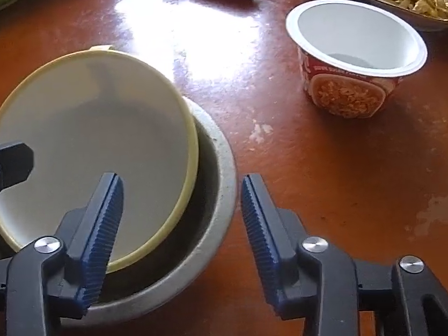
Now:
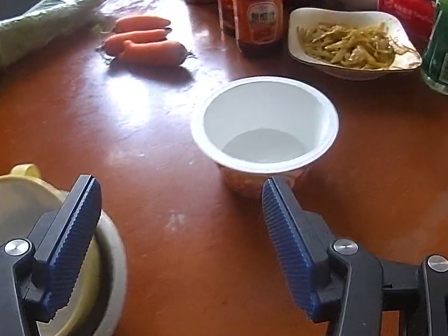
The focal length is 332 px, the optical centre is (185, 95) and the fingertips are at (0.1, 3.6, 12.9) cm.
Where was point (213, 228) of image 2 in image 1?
[301, 142]
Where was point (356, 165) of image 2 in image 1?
[429, 99]
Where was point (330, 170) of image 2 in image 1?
[409, 99]
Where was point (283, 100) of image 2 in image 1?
[370, 23]
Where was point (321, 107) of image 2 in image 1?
[407, 33]
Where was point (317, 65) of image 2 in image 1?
[389, 6]
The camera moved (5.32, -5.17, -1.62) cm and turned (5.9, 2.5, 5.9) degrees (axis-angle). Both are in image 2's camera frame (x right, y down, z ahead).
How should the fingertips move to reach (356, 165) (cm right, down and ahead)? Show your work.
In image 1: (429, 99)
Lens distortion: too large to triangulate
Depth: about 25.3 cm
Right of the camera: about 14.6 cm
Down from the camera: about 6.0 cm
From the fingertips = (right, down, depth) - fingertips = (14.6, 6.0, 25.3) - (0.1, 3.6, 12.9) = (14.5, 2.4, 12.4) cm
Between the fingers? no
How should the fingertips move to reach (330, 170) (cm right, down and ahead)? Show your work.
In image 1: (409, 99)
Lens distortion: too large to triangulate
Depth: about 25.4 cm
Right of the camera: about 12.1 cm
Down from the camera: about 6.3 cm
From the fingertips = (right, down, depth) - fingertips = (12.1, 6.3, 25.4) - (0.1, 3.6, 12.9) = (12.0, 2.7, 12.5) cm
Between the fingers? no
